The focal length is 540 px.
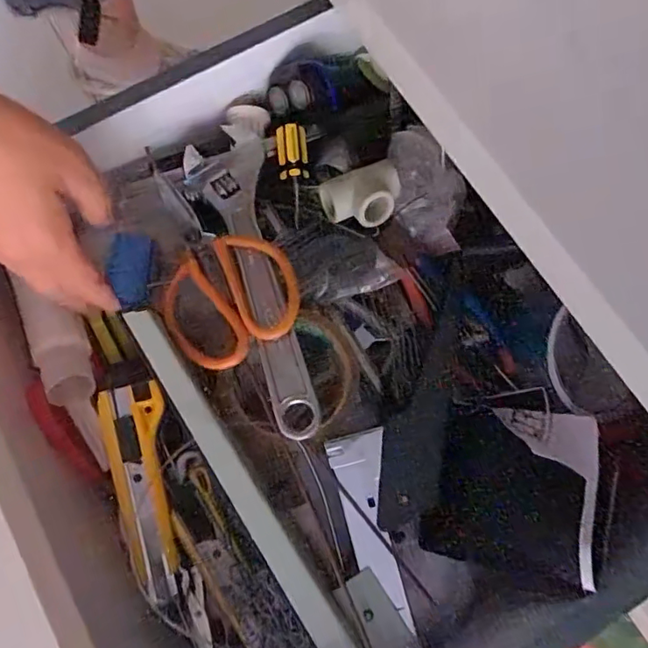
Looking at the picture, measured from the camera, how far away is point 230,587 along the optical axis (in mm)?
345

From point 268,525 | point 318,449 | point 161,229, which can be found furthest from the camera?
point 161,229

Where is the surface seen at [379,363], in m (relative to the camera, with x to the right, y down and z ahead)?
(0.042, 0.030, 0.405)

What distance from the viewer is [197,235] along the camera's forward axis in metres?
0.377

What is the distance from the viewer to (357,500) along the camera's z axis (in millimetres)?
341

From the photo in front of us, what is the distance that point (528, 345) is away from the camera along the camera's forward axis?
0.370 m

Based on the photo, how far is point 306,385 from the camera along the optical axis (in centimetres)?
33.3

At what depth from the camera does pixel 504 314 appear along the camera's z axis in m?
0.378

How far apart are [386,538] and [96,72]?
2.102 feet

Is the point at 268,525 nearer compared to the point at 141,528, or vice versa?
the point at 268,525

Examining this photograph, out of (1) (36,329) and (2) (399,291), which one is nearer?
(1) (36,329)

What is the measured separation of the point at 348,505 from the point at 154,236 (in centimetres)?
23.2

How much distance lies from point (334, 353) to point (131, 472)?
154mm

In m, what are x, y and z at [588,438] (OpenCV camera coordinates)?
(0.159, 0.069, 0.323)

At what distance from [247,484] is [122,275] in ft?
0.569

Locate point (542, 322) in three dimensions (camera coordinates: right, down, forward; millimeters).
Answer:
(149, -1, 367)

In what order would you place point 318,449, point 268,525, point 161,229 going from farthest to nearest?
point 161,229
point 318,449
point 268,525

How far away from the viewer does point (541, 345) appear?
36.6cm

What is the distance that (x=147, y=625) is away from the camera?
1.113 ft

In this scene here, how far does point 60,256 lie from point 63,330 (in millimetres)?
83

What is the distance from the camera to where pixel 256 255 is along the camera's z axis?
0.368 m

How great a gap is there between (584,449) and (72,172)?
1.081ft

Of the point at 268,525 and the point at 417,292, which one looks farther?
the point at 417,292
